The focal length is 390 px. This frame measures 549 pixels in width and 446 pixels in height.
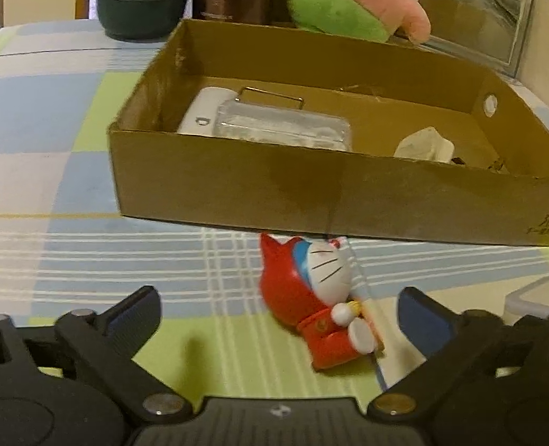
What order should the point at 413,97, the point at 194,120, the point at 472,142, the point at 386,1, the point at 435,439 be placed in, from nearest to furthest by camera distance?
the point at 435,439 → the point at 194,120 → the point at 472,142 → the point at 413,97 → the point at 386,1

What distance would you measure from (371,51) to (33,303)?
362 millimetres

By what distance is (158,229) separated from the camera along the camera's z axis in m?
0.232

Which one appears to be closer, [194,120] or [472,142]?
[194,120]

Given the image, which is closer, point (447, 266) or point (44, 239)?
point (44, 239)

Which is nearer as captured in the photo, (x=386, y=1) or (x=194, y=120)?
(x=194, y=120)

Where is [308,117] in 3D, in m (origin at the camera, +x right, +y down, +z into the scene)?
(0.020, -0.064, 0.234)

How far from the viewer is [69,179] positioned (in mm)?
250

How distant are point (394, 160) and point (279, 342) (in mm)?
112

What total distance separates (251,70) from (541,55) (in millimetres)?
493

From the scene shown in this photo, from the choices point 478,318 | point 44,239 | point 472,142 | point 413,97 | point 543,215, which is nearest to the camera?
point 478,318

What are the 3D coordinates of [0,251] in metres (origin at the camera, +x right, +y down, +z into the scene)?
(-0.165, 0.020, 0.196)

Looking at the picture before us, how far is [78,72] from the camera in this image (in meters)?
0.364

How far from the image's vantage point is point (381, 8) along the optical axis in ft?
1.435

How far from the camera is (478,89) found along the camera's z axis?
385 mm

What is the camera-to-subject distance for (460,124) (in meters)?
0.385

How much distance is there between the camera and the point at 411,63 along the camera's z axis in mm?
370

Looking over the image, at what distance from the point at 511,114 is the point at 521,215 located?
15.2 cm

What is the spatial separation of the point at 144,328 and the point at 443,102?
1.313 ft

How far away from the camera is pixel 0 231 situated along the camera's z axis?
205mm

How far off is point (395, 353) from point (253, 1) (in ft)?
1.429

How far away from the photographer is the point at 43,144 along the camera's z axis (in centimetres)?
27.2

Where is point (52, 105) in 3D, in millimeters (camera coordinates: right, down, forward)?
(-207, -105, 313)
